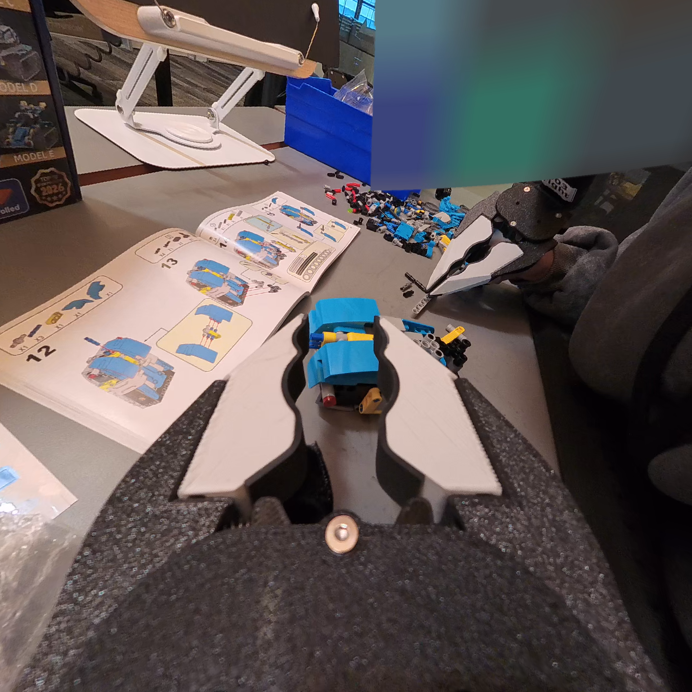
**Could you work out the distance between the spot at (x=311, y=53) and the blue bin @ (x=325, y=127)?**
About 10.7 centimeters

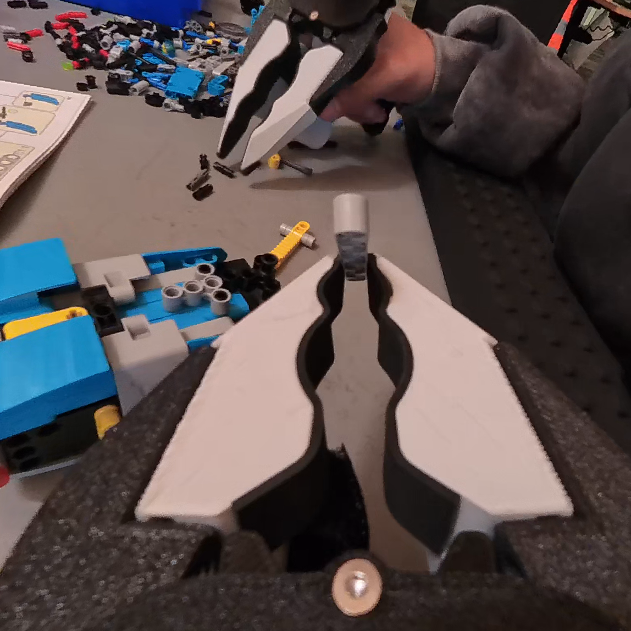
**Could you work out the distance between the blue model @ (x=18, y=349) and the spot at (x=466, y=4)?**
About 155.7 centimeters

